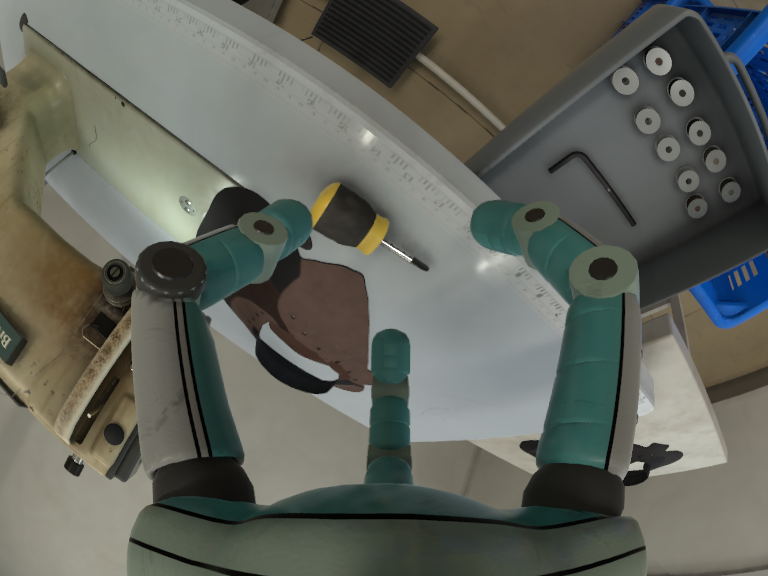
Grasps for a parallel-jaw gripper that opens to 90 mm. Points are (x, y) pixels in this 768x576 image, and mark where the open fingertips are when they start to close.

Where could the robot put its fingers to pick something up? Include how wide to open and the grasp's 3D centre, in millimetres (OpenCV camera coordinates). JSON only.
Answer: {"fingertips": [[660, 168], [674, 121]], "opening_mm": 45, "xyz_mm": [226, -113, 193]}

